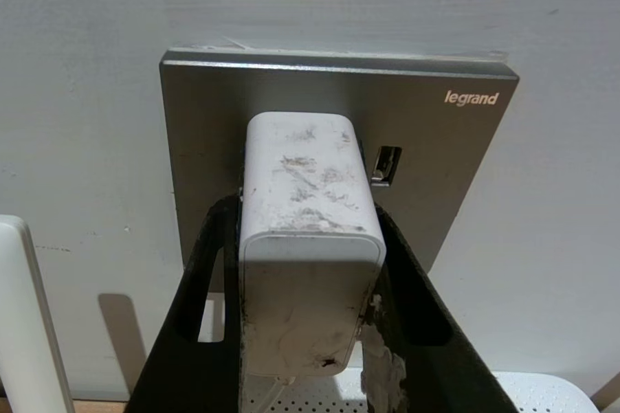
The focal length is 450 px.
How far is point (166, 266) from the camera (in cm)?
16.7
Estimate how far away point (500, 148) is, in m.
0.128
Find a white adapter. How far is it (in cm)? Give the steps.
Location: (313, 243)
Endpoints: (240, 241), (385, 250)
Span in the image = √((385 − 240)² + (250 − 241)²) = 145 px
Physical span ≈ 2.9 cm
Depth = focal length × physical span / span in the image = 450 × 2.9 / 145 = 9.0 cm
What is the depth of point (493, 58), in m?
0.110
